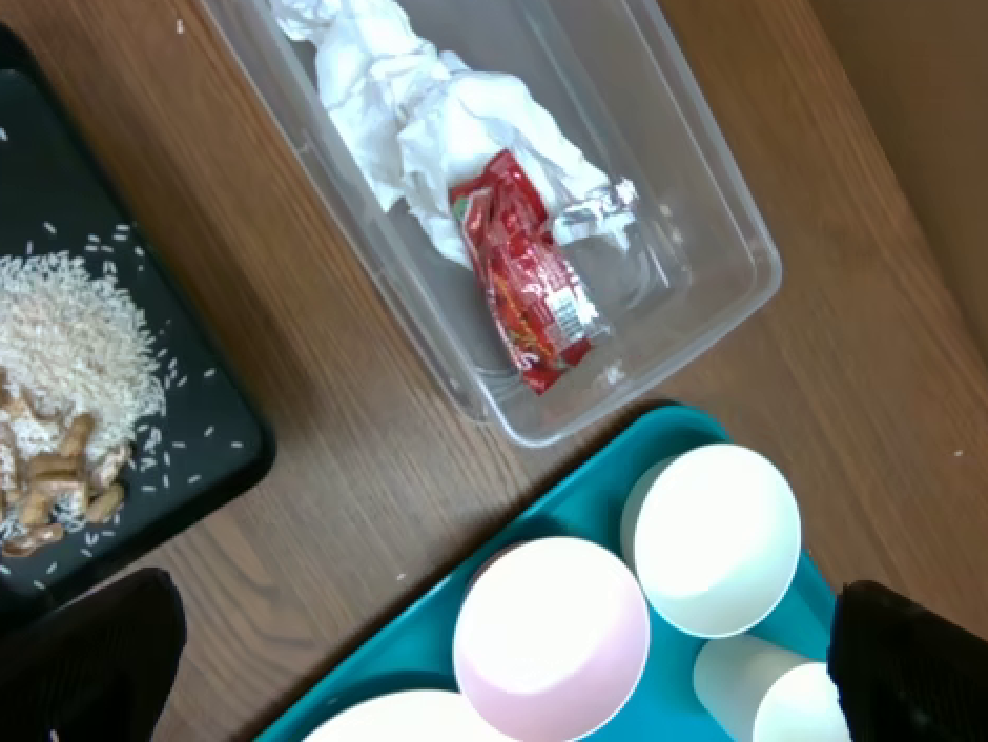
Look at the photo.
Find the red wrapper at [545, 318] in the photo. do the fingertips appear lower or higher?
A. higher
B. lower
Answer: B.
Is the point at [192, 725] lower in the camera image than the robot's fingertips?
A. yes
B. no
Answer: A.
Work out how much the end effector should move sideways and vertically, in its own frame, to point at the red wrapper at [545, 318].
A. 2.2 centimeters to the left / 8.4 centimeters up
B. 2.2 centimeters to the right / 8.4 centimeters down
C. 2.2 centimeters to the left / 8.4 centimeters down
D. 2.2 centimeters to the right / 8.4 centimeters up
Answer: B.
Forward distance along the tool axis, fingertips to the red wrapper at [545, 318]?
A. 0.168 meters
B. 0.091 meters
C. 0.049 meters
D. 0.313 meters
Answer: D.
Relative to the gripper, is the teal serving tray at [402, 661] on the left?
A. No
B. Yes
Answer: B.
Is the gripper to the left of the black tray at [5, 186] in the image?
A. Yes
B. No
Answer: B.
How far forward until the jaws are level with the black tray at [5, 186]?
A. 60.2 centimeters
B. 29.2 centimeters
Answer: B.
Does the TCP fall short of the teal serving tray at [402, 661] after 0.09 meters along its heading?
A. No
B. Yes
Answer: B.
